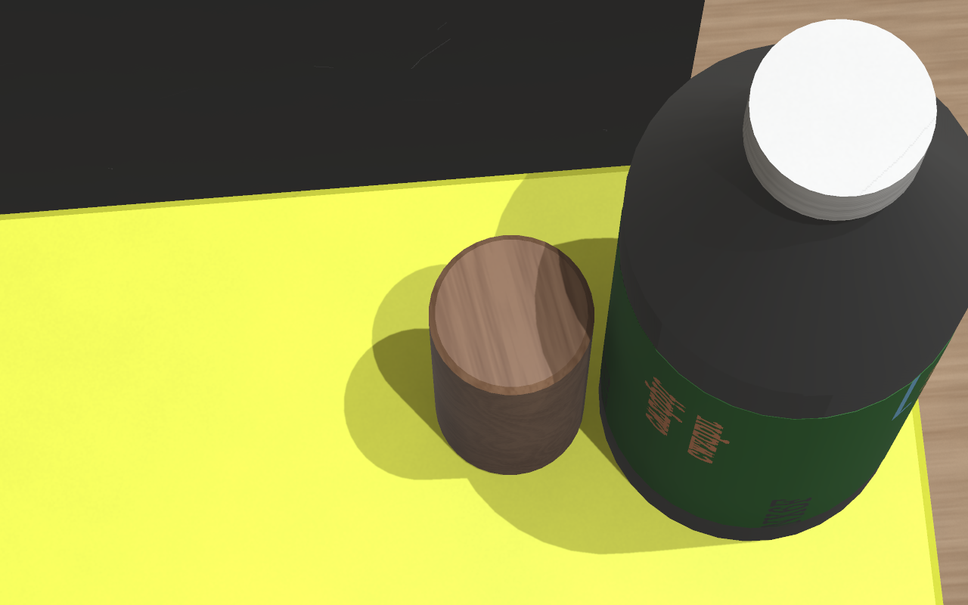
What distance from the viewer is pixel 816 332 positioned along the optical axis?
52.6cm

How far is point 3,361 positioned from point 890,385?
0.728 ft

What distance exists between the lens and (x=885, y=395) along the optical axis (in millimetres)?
554

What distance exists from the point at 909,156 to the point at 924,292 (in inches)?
1.84

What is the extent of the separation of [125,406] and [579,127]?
66.7 centimetres

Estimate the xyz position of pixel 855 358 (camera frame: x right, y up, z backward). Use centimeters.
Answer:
(6.4, -1.0, -53.2)

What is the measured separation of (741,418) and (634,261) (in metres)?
0.040

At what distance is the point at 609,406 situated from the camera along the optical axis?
645mm

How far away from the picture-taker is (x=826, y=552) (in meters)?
0.666

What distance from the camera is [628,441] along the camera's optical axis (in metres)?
0.642

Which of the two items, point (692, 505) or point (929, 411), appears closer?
point (692, 505)

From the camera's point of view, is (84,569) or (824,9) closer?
(84,569)

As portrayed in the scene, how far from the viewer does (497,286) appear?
1.980 feet

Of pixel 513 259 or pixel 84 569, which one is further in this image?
pixel 84 569

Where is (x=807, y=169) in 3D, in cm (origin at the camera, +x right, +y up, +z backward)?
(5.1, 2.1, -48.7)

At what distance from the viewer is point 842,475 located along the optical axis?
0.617 metres

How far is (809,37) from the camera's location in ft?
1.618

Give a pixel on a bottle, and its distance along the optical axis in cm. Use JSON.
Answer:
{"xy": [783, 280], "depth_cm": 51.8}
